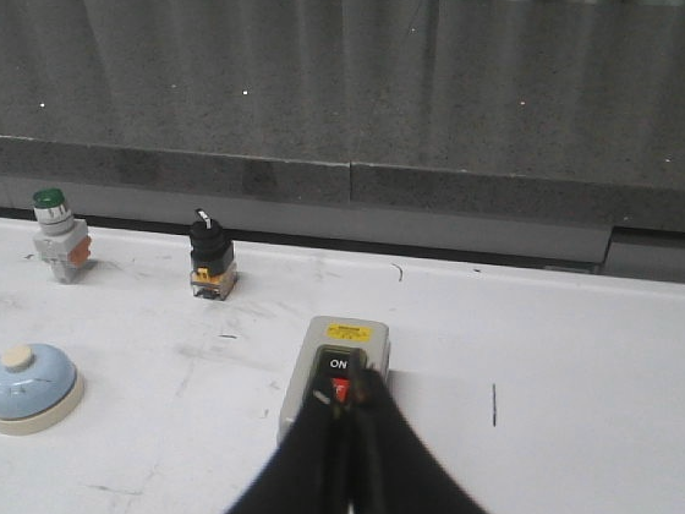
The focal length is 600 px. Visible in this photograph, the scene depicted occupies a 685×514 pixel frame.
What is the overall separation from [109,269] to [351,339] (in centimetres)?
26.8

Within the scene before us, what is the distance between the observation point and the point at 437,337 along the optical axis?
0.475 meters

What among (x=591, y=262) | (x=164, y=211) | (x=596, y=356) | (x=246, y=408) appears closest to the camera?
(x=246, y=408)

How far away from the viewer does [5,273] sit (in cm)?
54.5

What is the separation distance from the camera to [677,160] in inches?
20.04

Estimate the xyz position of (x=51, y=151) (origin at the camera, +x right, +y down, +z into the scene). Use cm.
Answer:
(-26.9, -9.8, 55.9)

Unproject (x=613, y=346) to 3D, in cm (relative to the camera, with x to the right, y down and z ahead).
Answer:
(20.6, 6.8, 46.4)

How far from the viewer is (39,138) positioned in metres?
0.557

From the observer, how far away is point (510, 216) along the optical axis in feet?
1.687

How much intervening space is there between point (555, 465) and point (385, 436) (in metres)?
0.336

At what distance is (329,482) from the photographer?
0.250 ft

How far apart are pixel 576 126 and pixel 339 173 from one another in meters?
0.234

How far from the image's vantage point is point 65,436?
1.308ft

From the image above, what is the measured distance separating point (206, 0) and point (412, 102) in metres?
0.532

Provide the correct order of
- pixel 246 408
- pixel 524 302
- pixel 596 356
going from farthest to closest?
pixel 524 302 > pixel 596 356 > pixel 246 408

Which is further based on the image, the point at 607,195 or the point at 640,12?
the point at 640,12

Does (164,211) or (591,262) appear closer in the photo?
(591,262)

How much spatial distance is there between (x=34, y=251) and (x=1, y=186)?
88mm

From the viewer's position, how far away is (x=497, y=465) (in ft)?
1.249

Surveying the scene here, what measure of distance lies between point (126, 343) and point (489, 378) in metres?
0.278

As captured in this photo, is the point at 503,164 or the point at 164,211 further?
the point at 164,211

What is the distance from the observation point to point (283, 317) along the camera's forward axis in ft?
1.622

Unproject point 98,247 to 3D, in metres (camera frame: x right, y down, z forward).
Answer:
(-0.234, -0.009, 0.578)
